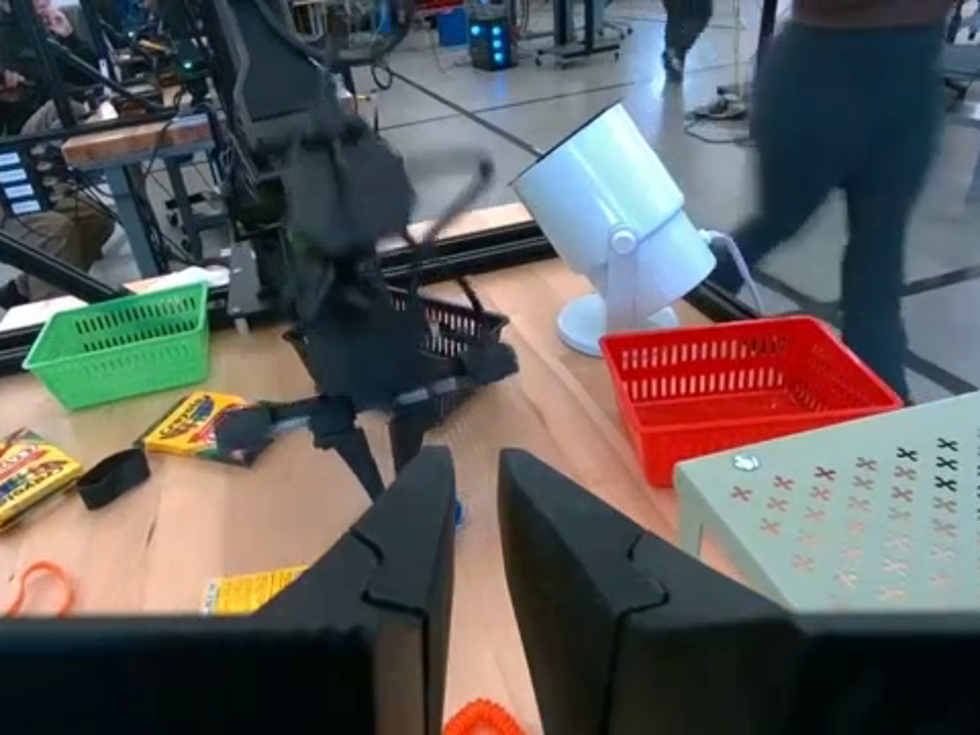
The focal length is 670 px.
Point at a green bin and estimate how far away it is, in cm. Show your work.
Pixel: (121, 348)
Edge pixels: (27, 369), (207, 329)
Span in the image = sqrt((207 - 27)**2 + (369 - 329)**2) = 184 px
Actual span ~ 15.1 cm
Depth = focal length * actual span / span in the image = 670 * 15.1 / 184 = 55.0 cm
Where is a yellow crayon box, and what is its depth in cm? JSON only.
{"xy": [21, 470], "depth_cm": 50.2}
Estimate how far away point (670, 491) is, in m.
0.420
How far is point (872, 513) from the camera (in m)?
0.213
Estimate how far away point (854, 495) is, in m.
0.219
